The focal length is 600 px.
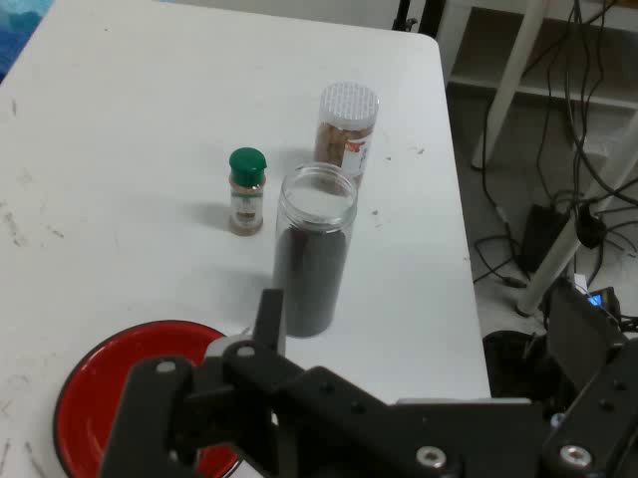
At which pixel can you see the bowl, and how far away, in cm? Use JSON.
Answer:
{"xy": [111, 397], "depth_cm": 50.5}

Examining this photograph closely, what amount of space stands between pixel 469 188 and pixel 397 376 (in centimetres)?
104.7

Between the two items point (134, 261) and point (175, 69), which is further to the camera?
point (175, 69)

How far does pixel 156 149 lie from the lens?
0.735 meters

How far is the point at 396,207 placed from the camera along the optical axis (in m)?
0.715

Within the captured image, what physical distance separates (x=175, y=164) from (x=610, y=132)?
136.9 cm

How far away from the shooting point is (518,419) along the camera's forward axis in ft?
0.369

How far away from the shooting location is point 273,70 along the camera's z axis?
0.862 m

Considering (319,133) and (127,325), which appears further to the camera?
(319,133)

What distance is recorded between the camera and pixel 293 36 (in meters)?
0.920

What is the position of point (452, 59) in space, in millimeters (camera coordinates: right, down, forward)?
(314, -427, 1443)

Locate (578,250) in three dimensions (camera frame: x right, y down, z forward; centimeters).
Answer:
(61.4, 2.9, 144.5)

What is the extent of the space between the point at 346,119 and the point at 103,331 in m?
0.320

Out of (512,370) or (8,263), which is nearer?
(8,263)

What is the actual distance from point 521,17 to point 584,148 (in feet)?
1.340

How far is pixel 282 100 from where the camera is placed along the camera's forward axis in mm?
820

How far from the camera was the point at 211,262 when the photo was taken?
0.637 metres

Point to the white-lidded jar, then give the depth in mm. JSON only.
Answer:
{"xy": [346, 127], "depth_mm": 640}

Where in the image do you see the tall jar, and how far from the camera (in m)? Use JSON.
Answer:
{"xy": [312, 254], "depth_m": 0.487}

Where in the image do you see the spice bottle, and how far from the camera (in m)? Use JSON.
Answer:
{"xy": [246, 192], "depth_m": 0.611}

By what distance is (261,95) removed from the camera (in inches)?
32.42
